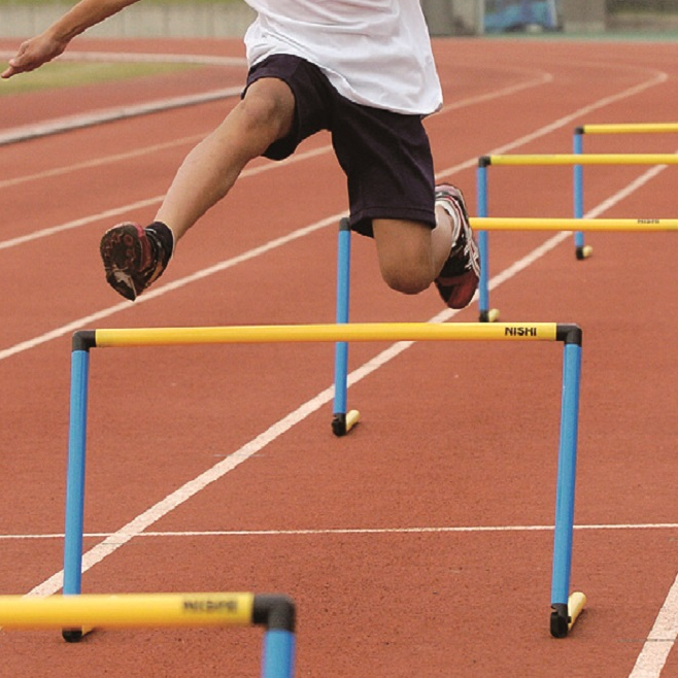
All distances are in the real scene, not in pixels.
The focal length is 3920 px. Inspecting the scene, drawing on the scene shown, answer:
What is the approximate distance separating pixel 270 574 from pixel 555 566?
158cm

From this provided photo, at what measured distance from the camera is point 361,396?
56.5ft

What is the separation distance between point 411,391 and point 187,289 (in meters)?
6.63

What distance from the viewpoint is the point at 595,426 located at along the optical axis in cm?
1569

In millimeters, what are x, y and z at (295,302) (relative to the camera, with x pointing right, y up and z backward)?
(-253, 211, -22639)

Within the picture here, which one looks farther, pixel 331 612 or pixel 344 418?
pixel 344 418

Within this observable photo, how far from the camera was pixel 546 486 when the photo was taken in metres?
13.6

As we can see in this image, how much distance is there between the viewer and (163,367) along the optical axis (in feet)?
62.0

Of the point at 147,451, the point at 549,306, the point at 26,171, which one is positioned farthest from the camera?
the point at 26,171

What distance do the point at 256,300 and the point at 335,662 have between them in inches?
517

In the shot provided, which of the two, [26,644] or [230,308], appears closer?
[26,644]

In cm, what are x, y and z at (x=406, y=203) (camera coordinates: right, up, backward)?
(20, 40, -1145)

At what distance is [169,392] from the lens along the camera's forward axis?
1759 cm

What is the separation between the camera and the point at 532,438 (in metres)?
15.3

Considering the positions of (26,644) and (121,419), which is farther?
(121,419)

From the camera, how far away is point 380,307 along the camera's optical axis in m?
22.3

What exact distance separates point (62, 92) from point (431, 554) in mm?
51499

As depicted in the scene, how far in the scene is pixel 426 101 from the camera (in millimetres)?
11399

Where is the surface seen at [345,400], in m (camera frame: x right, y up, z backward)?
(0.03, -0.24, -15.26)

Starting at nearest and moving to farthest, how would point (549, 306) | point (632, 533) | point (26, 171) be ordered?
point (632, 533) → point (549, 306) → point (26, 171)

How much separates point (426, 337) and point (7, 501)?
4025 millimetres

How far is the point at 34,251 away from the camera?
27.9m

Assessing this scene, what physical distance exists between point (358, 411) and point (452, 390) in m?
1.34
